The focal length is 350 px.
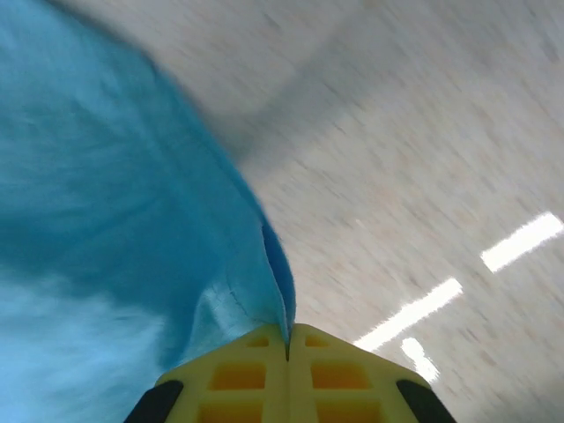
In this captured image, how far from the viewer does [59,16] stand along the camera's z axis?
19.8 centimetres

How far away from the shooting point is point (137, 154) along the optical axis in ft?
0.691

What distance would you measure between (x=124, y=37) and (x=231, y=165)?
0.096m

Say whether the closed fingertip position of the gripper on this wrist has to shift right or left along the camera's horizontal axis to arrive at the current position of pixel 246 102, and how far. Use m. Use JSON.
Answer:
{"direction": "left", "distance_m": 0.021}

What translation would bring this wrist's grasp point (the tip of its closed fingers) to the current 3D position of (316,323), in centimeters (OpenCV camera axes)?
(1.8, 2.9, 10.7)

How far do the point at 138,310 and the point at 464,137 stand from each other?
0.699ft

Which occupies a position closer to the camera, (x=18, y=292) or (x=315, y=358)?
(x=315, y=358)

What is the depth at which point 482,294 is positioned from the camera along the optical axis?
0.550 feet

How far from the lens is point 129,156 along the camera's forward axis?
0.212 m

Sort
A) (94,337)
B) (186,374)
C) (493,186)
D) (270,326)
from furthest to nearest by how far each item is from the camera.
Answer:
(94,337), (493,186), (270,326), (186,374)

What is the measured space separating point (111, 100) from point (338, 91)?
13.6cm

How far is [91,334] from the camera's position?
0.227m

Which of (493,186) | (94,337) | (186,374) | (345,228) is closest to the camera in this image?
(186,374)

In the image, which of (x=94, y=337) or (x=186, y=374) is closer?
(x=186, y=374)

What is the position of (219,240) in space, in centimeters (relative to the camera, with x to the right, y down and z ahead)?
(-3.9, 1.5, 21.0)

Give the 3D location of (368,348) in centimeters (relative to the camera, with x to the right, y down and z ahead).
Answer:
(4.8, 7.5, 19.4)

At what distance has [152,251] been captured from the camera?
22.0cm

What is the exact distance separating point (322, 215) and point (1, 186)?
7.89 inches

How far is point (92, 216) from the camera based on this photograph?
0.720ft

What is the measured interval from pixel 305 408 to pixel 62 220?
221mm

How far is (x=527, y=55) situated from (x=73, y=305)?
27.9 centimetres

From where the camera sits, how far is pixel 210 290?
0.718 ft

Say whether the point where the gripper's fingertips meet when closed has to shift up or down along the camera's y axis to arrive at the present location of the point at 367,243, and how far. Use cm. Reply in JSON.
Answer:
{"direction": "up", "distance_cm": 2.0}

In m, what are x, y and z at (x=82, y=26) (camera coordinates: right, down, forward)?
(-0.117, -0.110, 0.199)

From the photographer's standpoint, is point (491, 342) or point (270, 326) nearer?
point (270, 326)

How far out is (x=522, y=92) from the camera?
5.64 inches

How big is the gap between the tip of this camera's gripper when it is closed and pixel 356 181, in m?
0.102
